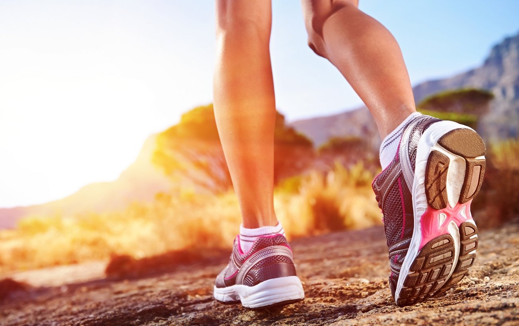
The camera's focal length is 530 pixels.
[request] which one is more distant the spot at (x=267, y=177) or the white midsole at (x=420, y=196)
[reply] the spot at (x=267, y=177)
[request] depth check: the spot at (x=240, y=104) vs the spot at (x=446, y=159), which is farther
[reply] the spot at (x=240, y=104)
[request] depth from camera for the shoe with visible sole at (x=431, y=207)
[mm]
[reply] about 707 millimeters
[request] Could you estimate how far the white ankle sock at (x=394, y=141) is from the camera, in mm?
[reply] about 776 millimeters
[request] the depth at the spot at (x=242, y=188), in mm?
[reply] about 881 millimeters
